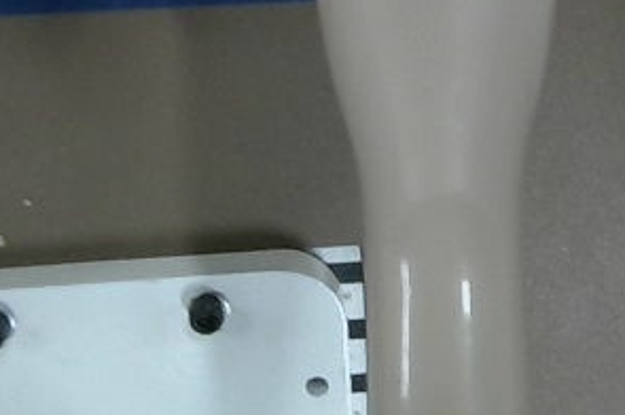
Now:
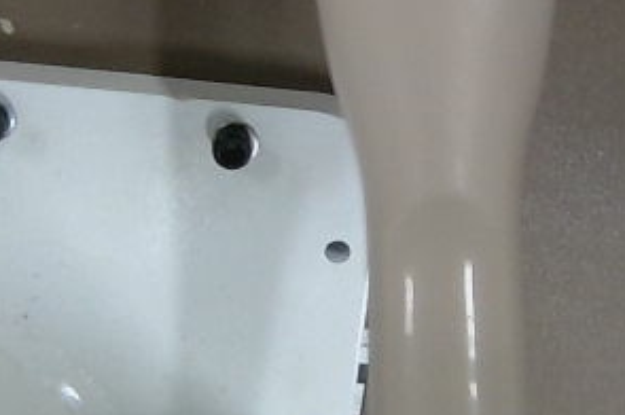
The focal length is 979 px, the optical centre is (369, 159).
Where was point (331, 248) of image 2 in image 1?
[311, 384]
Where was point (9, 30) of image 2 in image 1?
[1, 243]
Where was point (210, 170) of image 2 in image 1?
[191, 336]
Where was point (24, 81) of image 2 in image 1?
[19, 287]
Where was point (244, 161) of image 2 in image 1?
[219, 324]
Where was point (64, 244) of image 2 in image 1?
out of view
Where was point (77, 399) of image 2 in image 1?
out of view
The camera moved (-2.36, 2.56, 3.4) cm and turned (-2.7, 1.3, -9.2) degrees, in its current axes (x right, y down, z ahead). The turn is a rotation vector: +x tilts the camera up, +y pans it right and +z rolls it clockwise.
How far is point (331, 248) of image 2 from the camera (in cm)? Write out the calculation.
Same point in image 1: (311, 384)
Lens distortion: small
With the camera's turn undone = (311, 384) rotated by (2.7, -1.3, 9.2) degrees = (258, 323)
Shift in y = 323 - 248 = 75 px
Pixels from centre = 323 - 159 = 164 px
Depth = (focal length * move down - pixels from centre * move ahead) / shift = (979 * 2.56 - 164 * 3.4) / 75 = (2506.24 - 557.6) / 75 = 1948.64 / 75 = 26.0 cm
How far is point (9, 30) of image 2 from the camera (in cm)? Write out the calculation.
Same point in image 1: (1, 243)
Lens distortion: small
With the camera's turn undone = (1, 243) rotated by (2.7, -1.3, 9.2) degrees = (-29, 135)
Shift in y = 135 - 30 = 105 px
Pixels from centre = 135 - 159 = -24 px
Depth = (focal length * move down - pixels from centre * move ahead) / shift = (979 * 2.56 - (-24) * 3.4) / 105 = (2506.24 - (-81.6)) / 105 = 2587.84 / 105 = 24.6 cm
